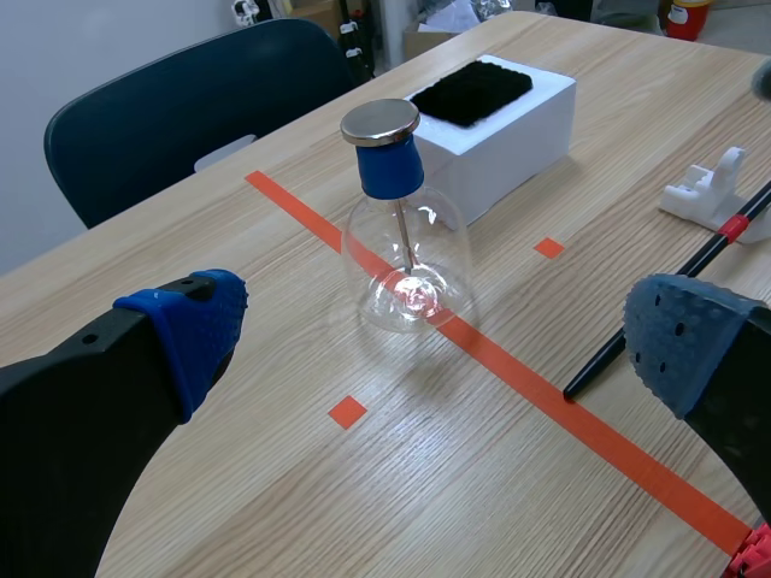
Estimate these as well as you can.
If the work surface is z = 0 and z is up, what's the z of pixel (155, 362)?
About 22 centimetres.
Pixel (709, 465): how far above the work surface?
About 0 centimetres.
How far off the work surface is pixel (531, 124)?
About 6 centimetres.
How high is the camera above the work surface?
About 29 centimetres.
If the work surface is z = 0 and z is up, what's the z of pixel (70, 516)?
About 22 centimetres.
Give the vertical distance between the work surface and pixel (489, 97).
About 8 centimetres.
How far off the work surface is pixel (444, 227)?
About 8 centimetres.
